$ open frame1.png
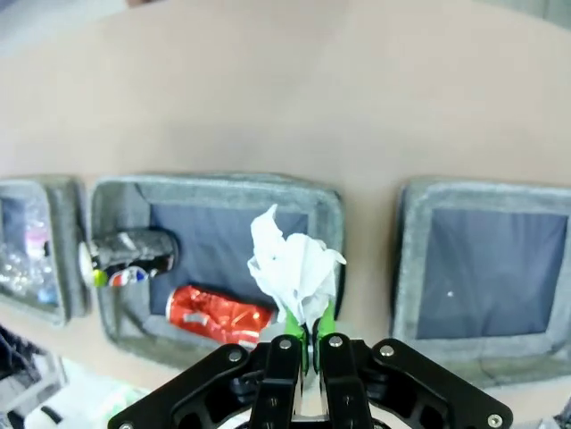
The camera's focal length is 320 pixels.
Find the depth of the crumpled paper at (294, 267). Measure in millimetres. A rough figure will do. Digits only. 131
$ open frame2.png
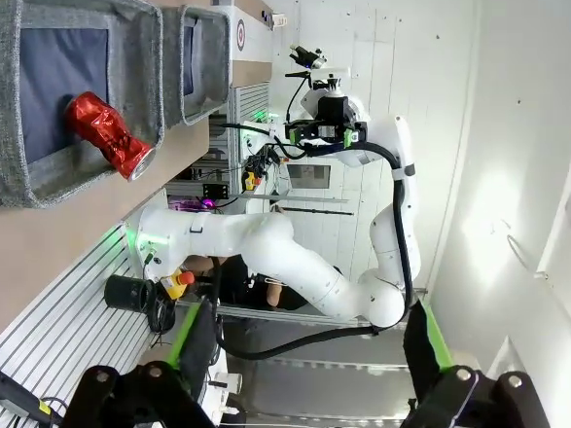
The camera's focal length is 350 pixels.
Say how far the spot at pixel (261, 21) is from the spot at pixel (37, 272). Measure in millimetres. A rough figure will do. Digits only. 2301
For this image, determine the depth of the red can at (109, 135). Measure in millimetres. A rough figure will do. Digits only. 375
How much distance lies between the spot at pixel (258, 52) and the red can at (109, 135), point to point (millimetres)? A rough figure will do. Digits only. 2050
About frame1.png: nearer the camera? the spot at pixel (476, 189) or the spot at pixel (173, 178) spot at pixel (476, 189)
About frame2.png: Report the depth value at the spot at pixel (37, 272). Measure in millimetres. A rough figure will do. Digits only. 355
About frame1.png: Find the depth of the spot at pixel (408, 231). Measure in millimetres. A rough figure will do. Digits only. 268
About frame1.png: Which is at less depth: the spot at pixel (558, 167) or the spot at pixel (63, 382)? spot at pixel (558, 167)
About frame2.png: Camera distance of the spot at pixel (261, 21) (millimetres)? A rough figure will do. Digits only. 2182
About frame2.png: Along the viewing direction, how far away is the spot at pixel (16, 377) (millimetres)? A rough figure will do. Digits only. 422
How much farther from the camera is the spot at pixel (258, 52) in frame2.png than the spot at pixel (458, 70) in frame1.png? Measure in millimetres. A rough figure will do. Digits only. 1861
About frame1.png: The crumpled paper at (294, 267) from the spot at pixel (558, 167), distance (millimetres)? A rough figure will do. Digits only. 395
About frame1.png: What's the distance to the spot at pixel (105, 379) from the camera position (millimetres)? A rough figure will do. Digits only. 641
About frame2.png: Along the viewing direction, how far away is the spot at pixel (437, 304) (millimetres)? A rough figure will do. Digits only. 3945
